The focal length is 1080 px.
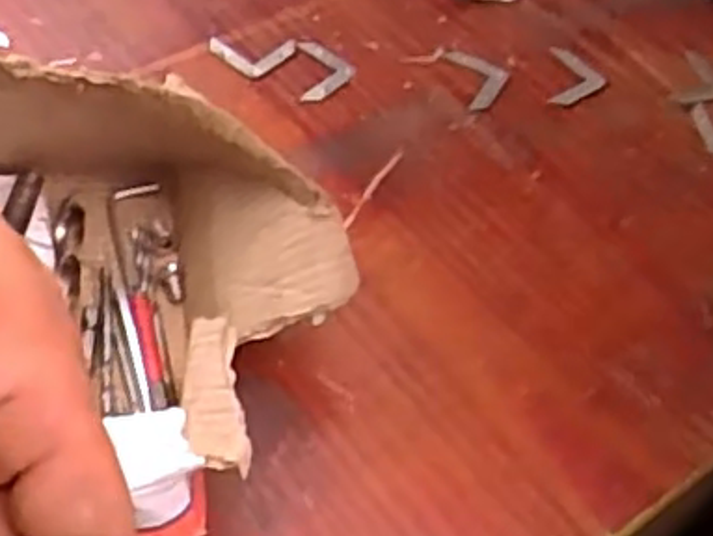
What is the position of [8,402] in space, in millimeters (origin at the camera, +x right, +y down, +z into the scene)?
(-67, 26, 206)

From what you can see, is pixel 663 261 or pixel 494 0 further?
pixel 494 0

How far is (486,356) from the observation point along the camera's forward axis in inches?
15.23

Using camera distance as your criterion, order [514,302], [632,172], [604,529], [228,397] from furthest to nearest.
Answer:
1. [632,172]
2. [514,302]
3. [604,529]
4. [228,397]

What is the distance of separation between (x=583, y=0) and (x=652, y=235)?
15.1 cm

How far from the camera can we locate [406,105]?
1.520 ft

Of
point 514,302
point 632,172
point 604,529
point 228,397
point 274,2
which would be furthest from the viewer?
point 274,2

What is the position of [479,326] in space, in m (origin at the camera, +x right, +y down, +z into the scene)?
(0.045, 0.022, 0.395)

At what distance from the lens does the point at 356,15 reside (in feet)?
1.64

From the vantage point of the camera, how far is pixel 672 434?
14.55 inches

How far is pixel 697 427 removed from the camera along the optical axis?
0.37m

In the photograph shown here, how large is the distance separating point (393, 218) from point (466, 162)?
4.4cm

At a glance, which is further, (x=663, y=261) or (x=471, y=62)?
(x=471, y=62)

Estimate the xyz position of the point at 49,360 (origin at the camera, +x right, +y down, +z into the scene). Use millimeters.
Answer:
(-59, 18, 208)

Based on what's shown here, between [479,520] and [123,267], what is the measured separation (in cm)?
15.5

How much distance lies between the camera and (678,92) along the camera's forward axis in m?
0.48

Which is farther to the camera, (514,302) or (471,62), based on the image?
(471,62)

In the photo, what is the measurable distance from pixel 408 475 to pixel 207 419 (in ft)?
0.27

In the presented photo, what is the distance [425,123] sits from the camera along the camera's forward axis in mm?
457

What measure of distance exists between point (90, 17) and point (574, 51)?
21.9 centimetres

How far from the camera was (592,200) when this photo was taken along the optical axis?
43.8 cm

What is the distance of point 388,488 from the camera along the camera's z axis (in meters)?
0.35

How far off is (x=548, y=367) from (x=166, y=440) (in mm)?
159
